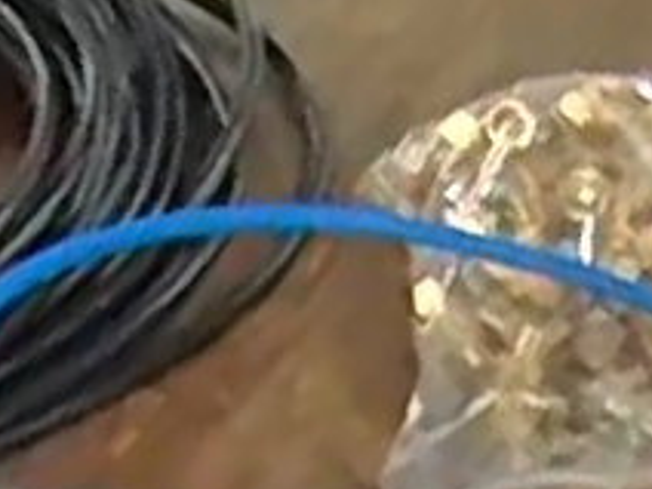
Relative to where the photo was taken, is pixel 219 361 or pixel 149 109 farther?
pixel 149 109

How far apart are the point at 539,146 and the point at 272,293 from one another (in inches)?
4.40

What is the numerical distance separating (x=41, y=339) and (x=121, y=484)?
0.077 meters

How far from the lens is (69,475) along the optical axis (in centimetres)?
71.0

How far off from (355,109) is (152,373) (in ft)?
0.866

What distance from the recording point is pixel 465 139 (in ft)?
2.532

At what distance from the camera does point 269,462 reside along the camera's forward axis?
69.7cm

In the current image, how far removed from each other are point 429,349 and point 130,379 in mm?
115

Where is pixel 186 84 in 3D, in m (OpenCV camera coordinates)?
(-0.059, -0.068, 0.887)

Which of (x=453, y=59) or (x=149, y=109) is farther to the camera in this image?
(x=453, y=59)

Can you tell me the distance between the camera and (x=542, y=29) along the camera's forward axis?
976 millimetres

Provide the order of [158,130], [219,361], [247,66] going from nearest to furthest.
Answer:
[219,361] → [158,130] → [247,66]

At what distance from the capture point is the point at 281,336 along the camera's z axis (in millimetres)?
738

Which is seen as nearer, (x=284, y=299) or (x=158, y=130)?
(x=284, y=299)

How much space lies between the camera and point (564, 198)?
0.738 metres

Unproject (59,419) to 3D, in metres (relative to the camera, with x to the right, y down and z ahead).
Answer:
(-0.091, 0.060, 0.720)

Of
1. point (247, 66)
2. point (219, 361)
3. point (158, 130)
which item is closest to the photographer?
point (219, 361)

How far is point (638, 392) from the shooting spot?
0.677 meters

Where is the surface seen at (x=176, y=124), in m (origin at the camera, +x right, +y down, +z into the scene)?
(-0.060, -0.049, 0.853)

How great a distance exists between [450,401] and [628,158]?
11.6 cm

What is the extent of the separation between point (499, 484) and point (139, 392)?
0.158 meters

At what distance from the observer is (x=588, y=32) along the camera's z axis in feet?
3.202

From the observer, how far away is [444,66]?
0.964 meters
